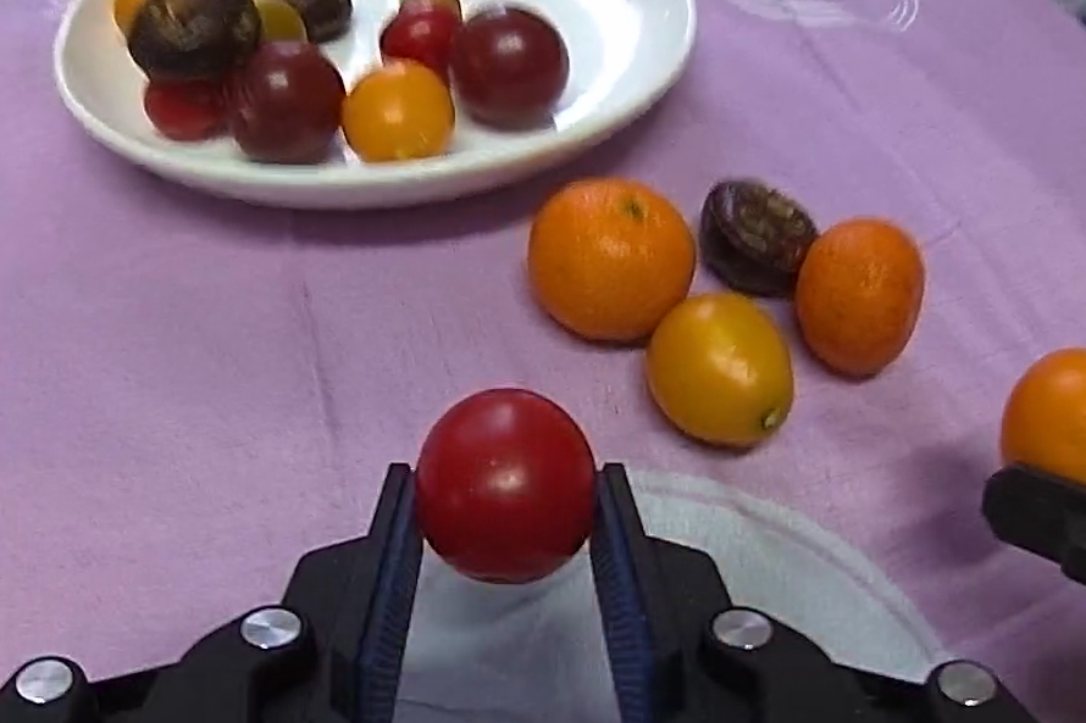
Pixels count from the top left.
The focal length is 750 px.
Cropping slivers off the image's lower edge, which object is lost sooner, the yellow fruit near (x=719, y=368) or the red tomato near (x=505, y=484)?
The red tomato.

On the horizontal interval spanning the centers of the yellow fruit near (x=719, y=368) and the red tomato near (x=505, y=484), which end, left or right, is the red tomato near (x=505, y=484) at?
Left.

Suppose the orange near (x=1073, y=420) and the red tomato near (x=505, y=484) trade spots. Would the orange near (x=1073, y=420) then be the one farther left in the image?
Yes.

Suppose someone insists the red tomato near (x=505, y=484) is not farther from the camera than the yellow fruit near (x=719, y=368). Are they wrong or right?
Right.

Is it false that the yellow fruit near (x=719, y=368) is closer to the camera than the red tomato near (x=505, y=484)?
Yes.

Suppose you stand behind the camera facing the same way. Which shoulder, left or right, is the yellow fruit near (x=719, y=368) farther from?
Left.

